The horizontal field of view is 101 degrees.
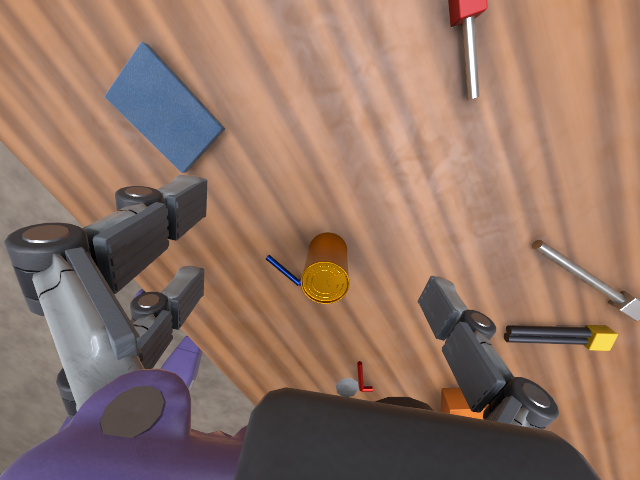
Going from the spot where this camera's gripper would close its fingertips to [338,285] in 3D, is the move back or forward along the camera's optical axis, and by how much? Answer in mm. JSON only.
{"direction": "forward", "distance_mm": 182}

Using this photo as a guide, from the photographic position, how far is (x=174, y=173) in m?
0.393

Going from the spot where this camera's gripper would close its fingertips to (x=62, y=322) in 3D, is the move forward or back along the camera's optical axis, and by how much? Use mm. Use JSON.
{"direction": "back", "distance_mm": 99}

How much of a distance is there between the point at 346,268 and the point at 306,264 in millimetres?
52

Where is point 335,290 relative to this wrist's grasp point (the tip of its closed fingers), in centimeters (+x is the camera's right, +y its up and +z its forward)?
(2.1, -4.9, 18.6)

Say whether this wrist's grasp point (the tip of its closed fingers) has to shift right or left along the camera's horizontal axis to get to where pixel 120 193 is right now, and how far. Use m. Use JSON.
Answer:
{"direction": "left", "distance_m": 0.071}

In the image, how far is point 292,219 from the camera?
408 millimetres

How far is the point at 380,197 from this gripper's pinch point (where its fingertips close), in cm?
26.1

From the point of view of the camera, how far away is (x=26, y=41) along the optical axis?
33.9cm

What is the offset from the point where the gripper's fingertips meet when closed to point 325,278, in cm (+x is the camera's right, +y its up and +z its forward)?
(0.8, -3.3, 18.0)

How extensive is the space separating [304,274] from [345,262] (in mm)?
58

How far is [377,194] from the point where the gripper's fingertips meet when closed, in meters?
0.259

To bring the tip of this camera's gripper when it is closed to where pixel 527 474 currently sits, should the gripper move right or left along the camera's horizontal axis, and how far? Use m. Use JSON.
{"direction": "right", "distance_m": 0.018}

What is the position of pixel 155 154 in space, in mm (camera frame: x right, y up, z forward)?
(-238, 124, 384)

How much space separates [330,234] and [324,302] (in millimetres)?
109

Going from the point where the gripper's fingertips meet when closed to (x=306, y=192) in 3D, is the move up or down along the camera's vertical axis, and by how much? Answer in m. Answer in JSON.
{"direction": "up", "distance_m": 0.085}

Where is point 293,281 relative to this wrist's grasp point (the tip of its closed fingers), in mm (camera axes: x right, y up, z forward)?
(-43, -54, 286)

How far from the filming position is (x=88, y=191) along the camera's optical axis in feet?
1.354

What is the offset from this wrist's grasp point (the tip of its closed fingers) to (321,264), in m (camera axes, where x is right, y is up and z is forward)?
(0.003, -0.015, 0.173)

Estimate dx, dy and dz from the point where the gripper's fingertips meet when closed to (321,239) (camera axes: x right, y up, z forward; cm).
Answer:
(0.3, 1.6, 23.7)
